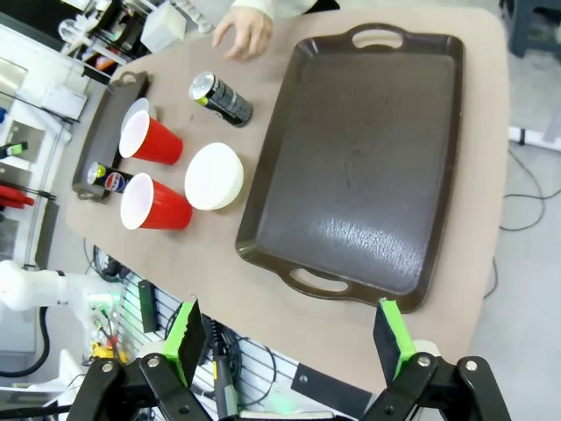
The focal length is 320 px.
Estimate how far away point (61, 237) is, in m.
3.12
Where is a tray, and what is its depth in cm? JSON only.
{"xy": [349, 197], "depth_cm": 42.5}
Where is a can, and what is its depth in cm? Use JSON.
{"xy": [209, 91], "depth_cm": 45.5}
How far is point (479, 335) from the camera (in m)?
0.97
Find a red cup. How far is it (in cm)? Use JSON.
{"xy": [146, 139], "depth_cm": 54.2}
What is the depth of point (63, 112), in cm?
321.2
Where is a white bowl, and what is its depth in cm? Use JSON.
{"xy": [215, 171], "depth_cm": 51.8}
